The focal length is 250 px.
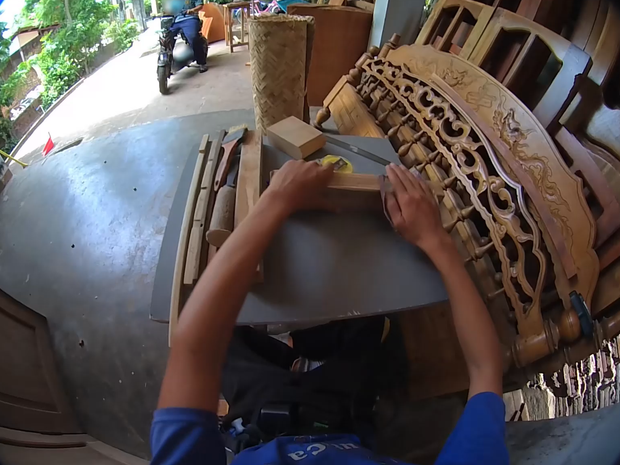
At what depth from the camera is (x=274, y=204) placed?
11.61 inches

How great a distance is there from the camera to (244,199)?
1.200 feet

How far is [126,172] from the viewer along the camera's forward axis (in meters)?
1.13

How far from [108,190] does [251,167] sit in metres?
1.22

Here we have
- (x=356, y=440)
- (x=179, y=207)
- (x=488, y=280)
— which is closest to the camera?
(x=356, y=440)

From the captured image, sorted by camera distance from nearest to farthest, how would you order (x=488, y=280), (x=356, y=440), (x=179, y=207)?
(x=356, y=440) < (x=179, y=207) < (x=488, y=280)

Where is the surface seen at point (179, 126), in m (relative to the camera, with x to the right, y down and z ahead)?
(-0.886, -0.727, 1.408)

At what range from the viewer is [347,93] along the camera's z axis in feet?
3.62

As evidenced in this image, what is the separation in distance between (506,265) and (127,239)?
4.364 feet

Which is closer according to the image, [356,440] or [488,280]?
[356,440]

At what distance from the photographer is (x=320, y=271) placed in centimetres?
34.9

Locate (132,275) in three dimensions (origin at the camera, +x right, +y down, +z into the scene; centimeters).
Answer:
(-71.4, 17.1, 80.1)

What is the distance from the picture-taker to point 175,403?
5.75 inches

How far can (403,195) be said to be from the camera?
0.35m

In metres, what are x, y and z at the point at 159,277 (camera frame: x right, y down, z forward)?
(-0.222, 0.066, 0.316)

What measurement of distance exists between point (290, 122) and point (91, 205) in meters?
1.26

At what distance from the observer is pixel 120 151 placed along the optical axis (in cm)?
124.6

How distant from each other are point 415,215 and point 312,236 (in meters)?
0.16

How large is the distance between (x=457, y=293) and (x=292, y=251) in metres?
0.25

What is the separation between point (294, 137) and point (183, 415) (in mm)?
467

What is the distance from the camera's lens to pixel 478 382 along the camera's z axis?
223 millimetres
